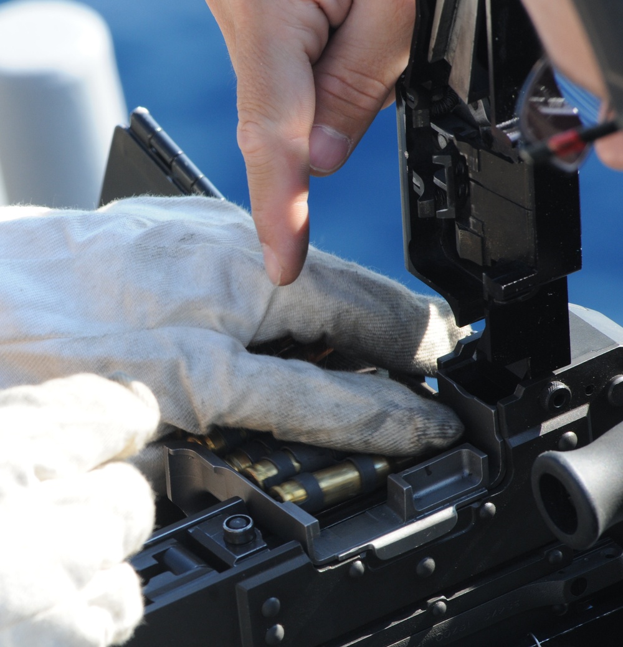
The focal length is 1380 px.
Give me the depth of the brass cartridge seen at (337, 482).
about 495 millimetres

